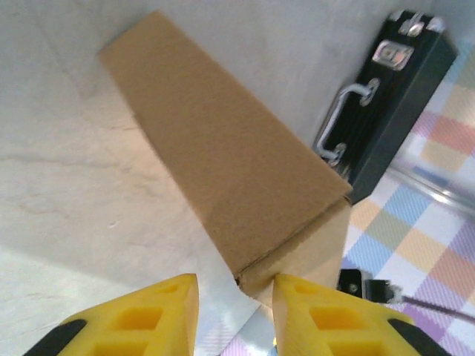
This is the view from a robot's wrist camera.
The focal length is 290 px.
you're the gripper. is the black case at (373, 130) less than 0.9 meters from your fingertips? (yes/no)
yes
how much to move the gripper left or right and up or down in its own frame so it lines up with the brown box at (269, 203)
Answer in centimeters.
The alignment correction needed for the brown box at (269, 203) in the tool frame is 1.1 centimeters right and 2.6 centimeters up.
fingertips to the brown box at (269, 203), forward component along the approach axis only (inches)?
Along where the gripper points, the separation between its tips and the brown box at (269, 203) is 0.4 inches.
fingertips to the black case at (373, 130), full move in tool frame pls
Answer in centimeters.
In the end effector's own frame, reaching the black case at (373, 130) takes a move of 19.0 centimeters right, 4.0 centimeters down and 31.3 centimeters forward.
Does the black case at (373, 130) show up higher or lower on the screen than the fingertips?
The black case at (373, 130) is higher in the frame.
